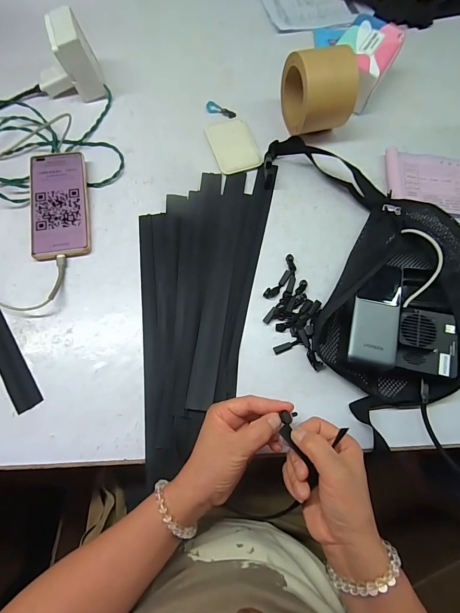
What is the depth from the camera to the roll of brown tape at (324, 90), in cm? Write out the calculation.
Edges: (318, 48), (318, 132)
Real size across the view ≈ 12.7 cm
Size in the image = 132 - 48 = 84 px
Focal length ≈ 310 px
Distance = focal length * real size / size in the image = 310 * 12.7 / 84 = 46.9 cm
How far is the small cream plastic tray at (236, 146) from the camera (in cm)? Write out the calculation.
Edges: (224, 120), (246, 171)
Real size across the view ≈ 8.8 cm
Size in the image = sqrt((246 - 224)^2 + (171 - 120)^2) = 56 px
Distance = focal length * real size / size in the image = 310 * 8.8 / 56 = 48.7 cm
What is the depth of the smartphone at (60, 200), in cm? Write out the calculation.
Edges: (60, 153), (66, 257)
Real size across the view ≈ 15.1 cm
Size in the image = sqrt((66 - 60)^2 + (257 - 153)^2) = 104 px
Distance = focal length * real size / size in the image = 310 * 15.1 / 104 = 45.0 cm
